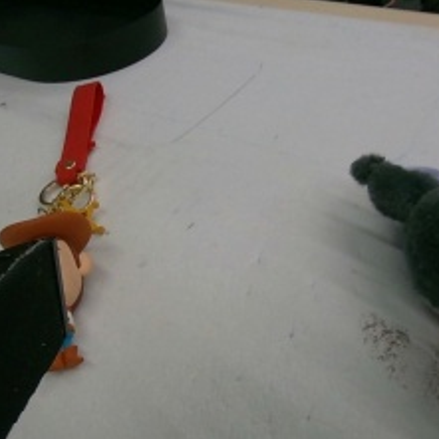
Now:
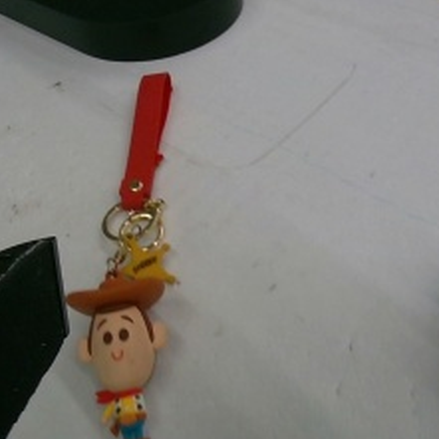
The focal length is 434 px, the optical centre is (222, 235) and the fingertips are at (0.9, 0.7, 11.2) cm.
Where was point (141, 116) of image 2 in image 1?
[74, 115]
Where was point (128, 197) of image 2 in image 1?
[62, 174]
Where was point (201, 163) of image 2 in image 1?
[129, 146]
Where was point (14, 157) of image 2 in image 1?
out of view
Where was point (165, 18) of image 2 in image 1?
[95, 40]
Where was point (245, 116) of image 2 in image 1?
[168, 109]
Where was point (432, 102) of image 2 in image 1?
[325, 83]
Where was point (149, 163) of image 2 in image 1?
[83, 148]
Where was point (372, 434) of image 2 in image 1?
[278, 320]
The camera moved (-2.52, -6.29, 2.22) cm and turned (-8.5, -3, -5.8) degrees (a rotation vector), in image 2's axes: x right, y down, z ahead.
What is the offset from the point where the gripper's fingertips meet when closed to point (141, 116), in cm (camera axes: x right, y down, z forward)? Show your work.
In image 1: (74, 115)
Lens distortion: small
Without the rotation = (74, 115) rotated by (8.5, 3, 5.8) degrees = (108, 31)
Parallax in y = 31 - 116 = -85 px
Pixels from centre = 31 - 235 = -204 px
Depth = (focal length * move down - pixels from centre * move ahead) / parallax = (434 * (-6.29) - (-204) * 2.22) / (-85) = (-2729.86 - (-452.88)) / (-85) = -2276.98 / (-85) = 26.8 cm
Right of the camera = (x - centre x) * depth / focal length = (141 - 222) * 26.8 / 434 = -5.0 cm
Down from the camera = (y - centre y) * depth / focal length = (116 - 235) * 26.8 / 434 = -7.3 cm
From the fingertips = (right, down, depth) - fingertips = (-5.0, -7.3, 26.8) - (0.9, 0.7, 11.2) = (-5.9, -8.0, 15.6) cm
Between the fingers? no
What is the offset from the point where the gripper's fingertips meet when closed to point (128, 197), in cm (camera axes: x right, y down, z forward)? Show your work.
In image 1: (62, 174)
Lens distortion: small
Without the rotation = (62, 174) rotated by (8.5, 3, 5.8) degrees = (93, 93)
Parallax in y = 93 - 197 = -104 px
Pixels from centre = 93 - 235 = -142 px
Depth = (focal length * move down - pixels from centre * move ahead) / parallax = (434 * (-6.29) - (-142) * 2.22) / (-104) = (-2729.86 - (-315.24)) / (-104) = -2414.62 / (-104) = 23.2 cm
Right of the camera = (x - centre x) * depth / focal length = (128 - 222) * 23.2 / 434 = -5.0 cm
Down from the camera = (y - centre y) * depth / focal length = (197 - 235) * 23.2 / 434 = -2.0 cm
From the fingertips = (right, down, depth) - fingertips = (-5.0, -2.0, 23.2) - (0.9, 0.7, 11.2) = (-5.9, -2.7, 12.0) cm
Between the fingers? no
